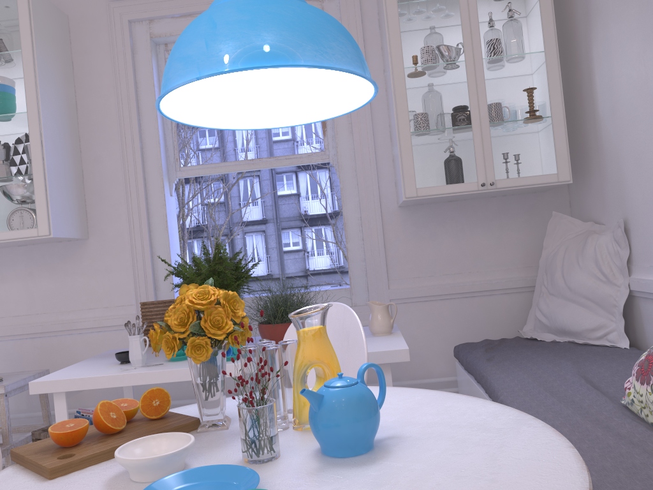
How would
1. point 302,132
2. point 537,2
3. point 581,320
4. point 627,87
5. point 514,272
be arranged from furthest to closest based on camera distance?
1. point 302,132
2. point 514,272
3. point 537,2
4. point 581,320
5. point 627,87

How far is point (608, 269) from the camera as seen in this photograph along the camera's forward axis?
256 cm

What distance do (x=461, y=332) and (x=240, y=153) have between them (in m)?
1.65

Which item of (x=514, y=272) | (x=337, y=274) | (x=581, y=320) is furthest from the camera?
(x=337, y=274)

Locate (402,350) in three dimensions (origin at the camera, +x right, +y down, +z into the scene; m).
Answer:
(0.29, 0.40, 2.17)

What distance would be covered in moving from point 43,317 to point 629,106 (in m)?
3.22

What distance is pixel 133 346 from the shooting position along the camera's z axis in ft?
7.76

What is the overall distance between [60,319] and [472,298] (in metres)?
2.36

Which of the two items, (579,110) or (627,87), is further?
(579,110)

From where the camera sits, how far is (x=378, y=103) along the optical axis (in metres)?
3.20

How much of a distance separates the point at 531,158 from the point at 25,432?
3011 millimetres

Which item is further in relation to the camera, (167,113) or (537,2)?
(537,2)

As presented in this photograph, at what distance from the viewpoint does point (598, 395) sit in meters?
1.73

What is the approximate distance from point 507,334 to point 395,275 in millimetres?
700

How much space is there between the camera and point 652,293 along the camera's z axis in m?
2.31

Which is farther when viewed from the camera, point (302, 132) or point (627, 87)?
point (302, 132)

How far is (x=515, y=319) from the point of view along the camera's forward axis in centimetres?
314

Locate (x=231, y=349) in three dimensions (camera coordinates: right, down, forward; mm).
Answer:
(-387, 426, 2298)

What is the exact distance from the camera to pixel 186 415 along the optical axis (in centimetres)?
137

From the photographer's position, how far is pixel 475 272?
3151 mm

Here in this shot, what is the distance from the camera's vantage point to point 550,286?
2834 mm

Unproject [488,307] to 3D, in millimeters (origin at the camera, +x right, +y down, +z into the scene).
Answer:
(904, 350, 3149)

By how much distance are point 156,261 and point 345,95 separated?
6.69 ft
